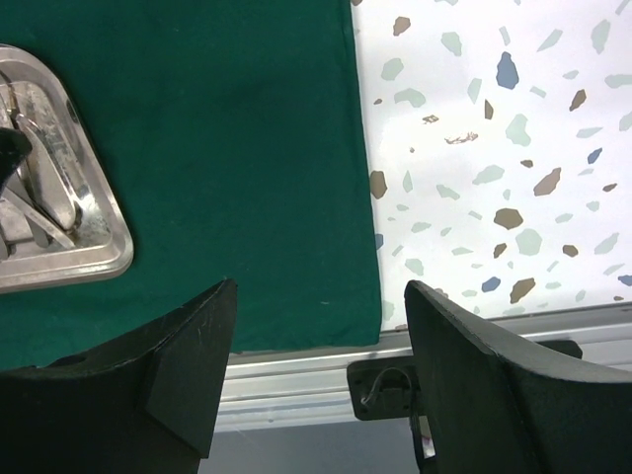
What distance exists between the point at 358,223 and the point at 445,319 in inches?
7.19

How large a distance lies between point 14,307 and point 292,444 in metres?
0.289

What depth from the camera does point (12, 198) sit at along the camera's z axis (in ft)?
0.904

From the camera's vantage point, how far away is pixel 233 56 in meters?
0.229

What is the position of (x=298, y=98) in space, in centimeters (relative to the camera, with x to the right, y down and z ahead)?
(-1.6, -9.0, 23.9)

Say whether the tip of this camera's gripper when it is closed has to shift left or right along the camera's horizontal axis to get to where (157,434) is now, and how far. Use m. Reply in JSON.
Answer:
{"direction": "left", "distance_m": 0.033}

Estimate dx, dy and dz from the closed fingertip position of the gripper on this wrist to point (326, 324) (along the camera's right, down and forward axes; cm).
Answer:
(0.3, 5.0, 17.5)

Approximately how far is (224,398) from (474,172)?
0.305 metres

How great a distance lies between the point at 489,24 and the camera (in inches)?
8.64

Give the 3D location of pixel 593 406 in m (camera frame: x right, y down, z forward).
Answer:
(0.034, 0.020, 0.048)

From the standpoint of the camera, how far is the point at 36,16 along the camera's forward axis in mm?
221

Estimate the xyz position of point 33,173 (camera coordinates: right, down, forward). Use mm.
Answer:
(-203, -49, 267)

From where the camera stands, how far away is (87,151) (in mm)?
256

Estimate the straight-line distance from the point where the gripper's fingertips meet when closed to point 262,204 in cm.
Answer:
14.0

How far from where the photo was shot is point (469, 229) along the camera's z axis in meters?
0.283

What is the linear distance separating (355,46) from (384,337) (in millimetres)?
228

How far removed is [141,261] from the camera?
29.9 centimetres

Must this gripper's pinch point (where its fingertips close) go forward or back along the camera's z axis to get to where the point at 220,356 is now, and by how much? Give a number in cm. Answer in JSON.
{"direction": "back", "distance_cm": 2.4}

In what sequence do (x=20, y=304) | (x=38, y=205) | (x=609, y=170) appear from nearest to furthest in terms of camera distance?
(x=609, y=170)
(x=38, y=205)
(x=20, y=304)

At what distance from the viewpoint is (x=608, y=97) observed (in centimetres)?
23.6

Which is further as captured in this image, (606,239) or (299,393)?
(299,393)

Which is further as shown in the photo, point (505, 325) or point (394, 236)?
point (505, 325)

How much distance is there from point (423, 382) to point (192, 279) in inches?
9.00

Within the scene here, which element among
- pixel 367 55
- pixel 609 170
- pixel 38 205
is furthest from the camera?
pixel 38 205

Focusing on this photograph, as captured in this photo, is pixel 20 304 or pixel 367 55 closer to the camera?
pixel 367 55

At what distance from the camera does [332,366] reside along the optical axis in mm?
354

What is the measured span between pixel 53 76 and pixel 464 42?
24.7 centimetres
